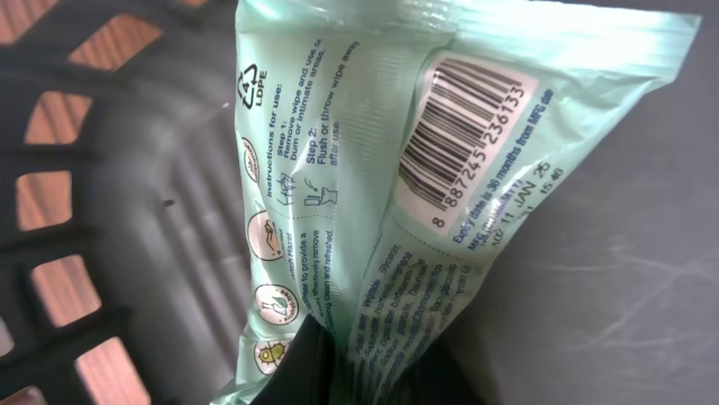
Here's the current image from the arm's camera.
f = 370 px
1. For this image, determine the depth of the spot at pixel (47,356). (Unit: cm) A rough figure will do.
10cm
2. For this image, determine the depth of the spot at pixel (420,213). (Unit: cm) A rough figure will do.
7cm
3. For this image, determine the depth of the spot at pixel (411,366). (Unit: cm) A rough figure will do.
7cm
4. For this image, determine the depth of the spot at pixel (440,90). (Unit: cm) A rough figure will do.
7cm
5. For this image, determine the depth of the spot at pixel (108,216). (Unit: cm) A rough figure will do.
12cm
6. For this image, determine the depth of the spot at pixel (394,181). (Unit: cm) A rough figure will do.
8cm
